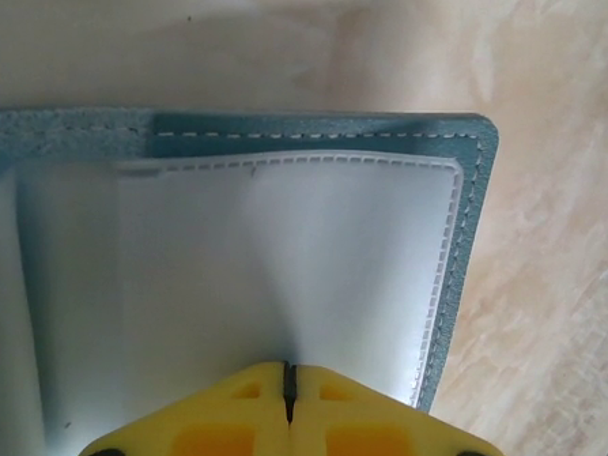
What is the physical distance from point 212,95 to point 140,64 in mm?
13

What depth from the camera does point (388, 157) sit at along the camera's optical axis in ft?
0.310

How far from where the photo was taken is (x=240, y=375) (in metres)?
0.087

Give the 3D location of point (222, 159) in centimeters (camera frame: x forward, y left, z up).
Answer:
(7.9, 1.2, 1.0)

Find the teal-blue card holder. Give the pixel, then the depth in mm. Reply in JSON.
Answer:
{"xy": [467, 207], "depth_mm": 112}

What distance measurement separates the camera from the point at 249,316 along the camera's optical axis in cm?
9.5

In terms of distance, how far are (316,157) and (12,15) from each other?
4.7 centimetres

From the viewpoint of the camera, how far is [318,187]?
0.090 meters

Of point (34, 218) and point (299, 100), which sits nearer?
point (34, 218)

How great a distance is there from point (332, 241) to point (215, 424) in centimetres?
3.8

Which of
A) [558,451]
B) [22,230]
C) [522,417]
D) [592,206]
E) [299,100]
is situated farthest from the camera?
[558,451]

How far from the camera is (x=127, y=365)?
8.6 cm

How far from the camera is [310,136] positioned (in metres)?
0.085

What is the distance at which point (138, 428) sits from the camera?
0.070 meters

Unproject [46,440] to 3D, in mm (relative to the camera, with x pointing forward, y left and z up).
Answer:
(82, 40, -33)

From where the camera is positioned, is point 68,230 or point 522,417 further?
point 522,417

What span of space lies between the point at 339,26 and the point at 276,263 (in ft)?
0.140

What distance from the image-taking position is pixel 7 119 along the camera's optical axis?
0.061m
